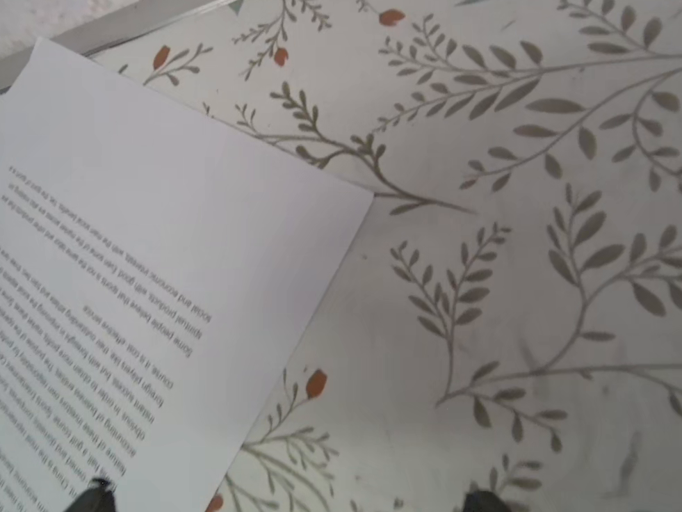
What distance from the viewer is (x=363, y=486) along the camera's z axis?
0.137m

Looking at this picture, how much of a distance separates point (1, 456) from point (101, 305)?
7.0cm

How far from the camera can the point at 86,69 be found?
0.218 meters

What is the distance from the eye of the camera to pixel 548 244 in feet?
0.462

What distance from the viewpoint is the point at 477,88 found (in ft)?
0.522

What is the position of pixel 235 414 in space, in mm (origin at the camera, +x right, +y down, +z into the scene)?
(-36, 49, 153)

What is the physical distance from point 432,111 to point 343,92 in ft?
0.112

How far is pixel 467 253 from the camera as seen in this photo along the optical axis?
14.6cm

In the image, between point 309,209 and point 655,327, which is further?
point 309,209

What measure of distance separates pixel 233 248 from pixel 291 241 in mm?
23

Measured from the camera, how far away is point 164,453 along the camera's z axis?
0.156m

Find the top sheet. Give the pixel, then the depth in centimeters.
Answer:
(89, 307), 18.1 centimeters

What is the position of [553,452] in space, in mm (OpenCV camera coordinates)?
(54, 47, 128)

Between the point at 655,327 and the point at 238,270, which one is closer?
the point at 655,327

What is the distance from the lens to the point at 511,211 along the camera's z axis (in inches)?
5.74

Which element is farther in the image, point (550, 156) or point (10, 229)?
point (10, 229)

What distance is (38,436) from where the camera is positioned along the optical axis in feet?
0.565

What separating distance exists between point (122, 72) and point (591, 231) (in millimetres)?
202
